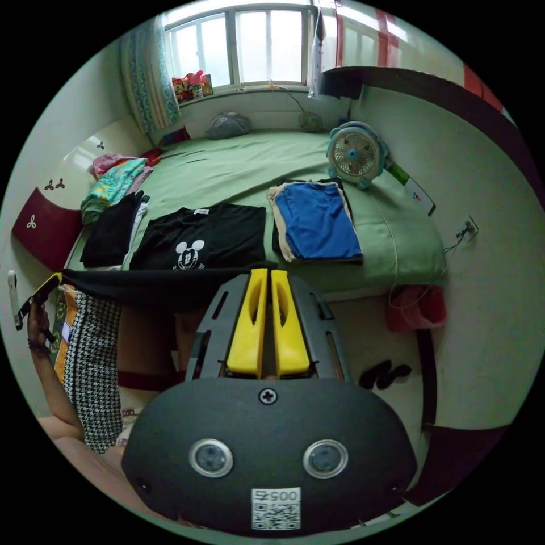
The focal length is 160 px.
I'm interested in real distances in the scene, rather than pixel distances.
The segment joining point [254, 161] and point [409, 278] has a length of 97cm.
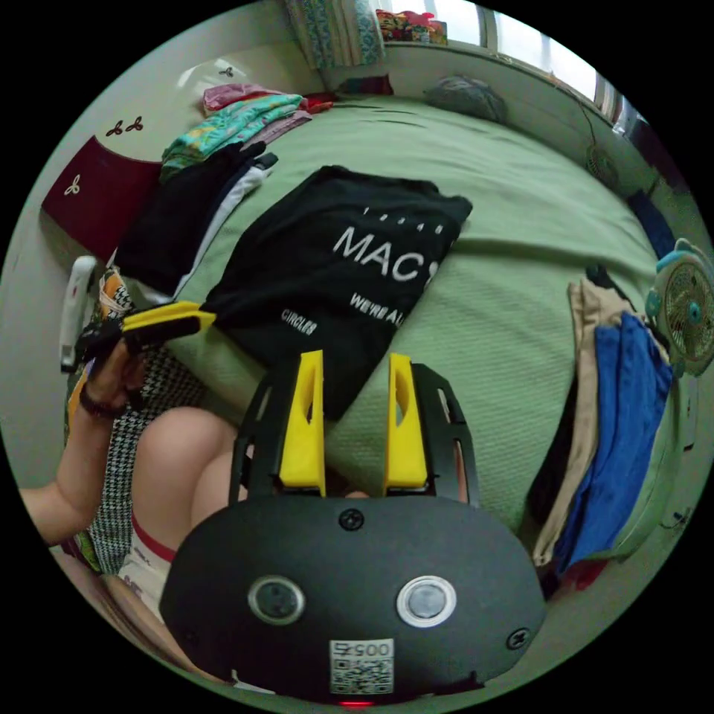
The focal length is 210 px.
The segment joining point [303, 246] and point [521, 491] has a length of 41cm.
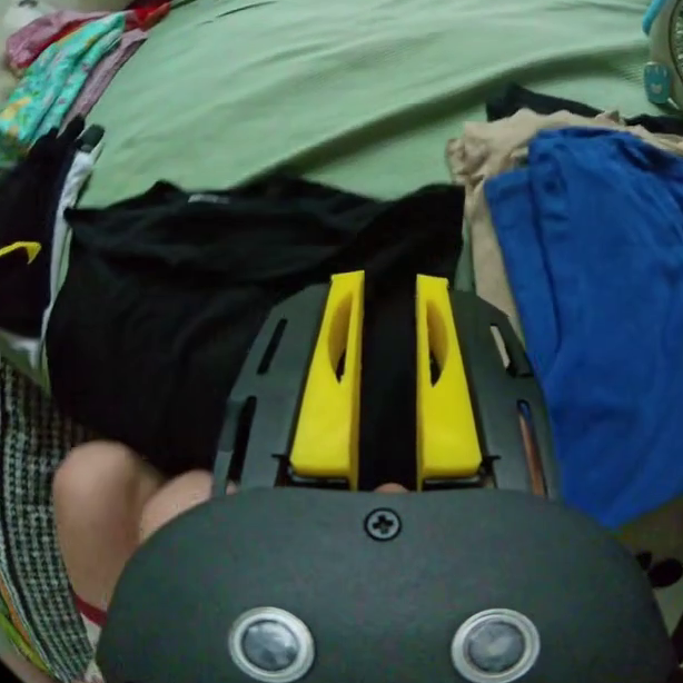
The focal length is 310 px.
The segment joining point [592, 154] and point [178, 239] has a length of 44cm.
